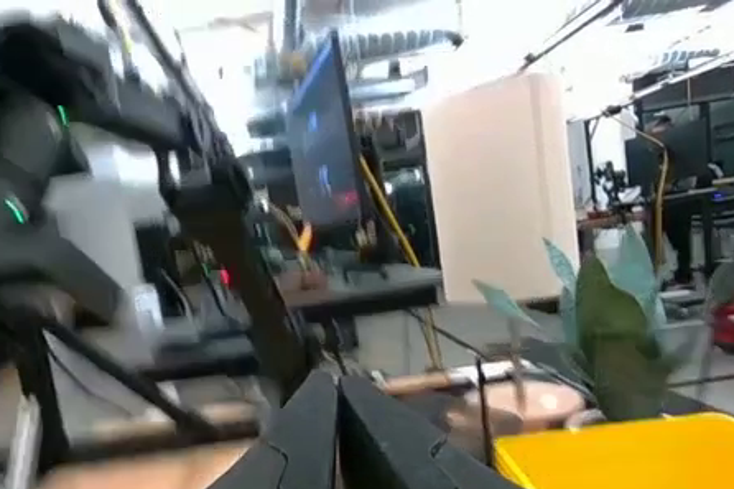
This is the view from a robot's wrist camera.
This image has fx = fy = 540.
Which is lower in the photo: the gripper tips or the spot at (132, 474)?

In the photo, the spot at (132, 474) appears lower than the gripper tips.

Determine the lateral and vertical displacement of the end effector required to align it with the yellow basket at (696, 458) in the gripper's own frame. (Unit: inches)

It's 10.5 in to the right and 6.7 in down in the gripper's frame.

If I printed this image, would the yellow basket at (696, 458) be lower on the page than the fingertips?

Yes.

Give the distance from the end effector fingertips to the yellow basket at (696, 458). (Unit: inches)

About 14.8 in from the yellow basket at (696, 458).

